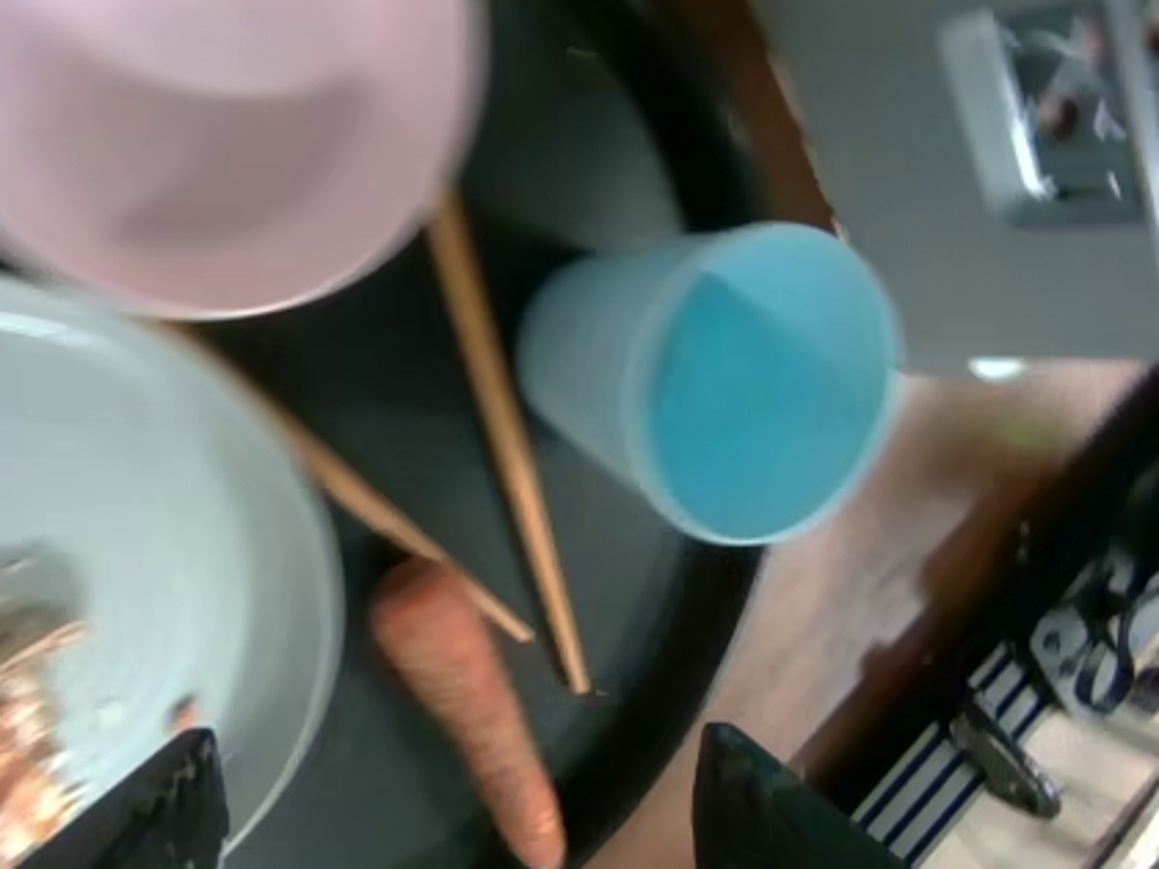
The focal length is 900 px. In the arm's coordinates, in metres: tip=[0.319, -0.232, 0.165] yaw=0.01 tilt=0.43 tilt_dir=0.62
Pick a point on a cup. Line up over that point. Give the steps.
Cup: at (713, 340)
Going straight down, the gripper lands at: (249, 456)
Error right in the picture ~ 0.129 m
Error up in the picture ~ 0.031 m
Picture right, in the arm's axes = (cos(yaw), sin(yaw)) = (cos(0.01), sin(0.01)) = (1.000, 0.010)
Picture up, in the arm's axes = (-sin(yaw), cos(yaw)) = (-0.010, 1.000)
Move = error right * picture right + error up * picture up = 0.129 * (1.000, 0.010) + 0.031 * (-0.010, 1.000) = (0.129, 0.032) m
Goal = tip + move = (0.319, -0.232) + (0.129, 0.032) = (0.448, -0.200) m
Length of the move = sqrt(0.129**2 + 0.032**2) = 0.133 m
Already lined up (within 0.02 m)? 0.133 >= 0.02, so no
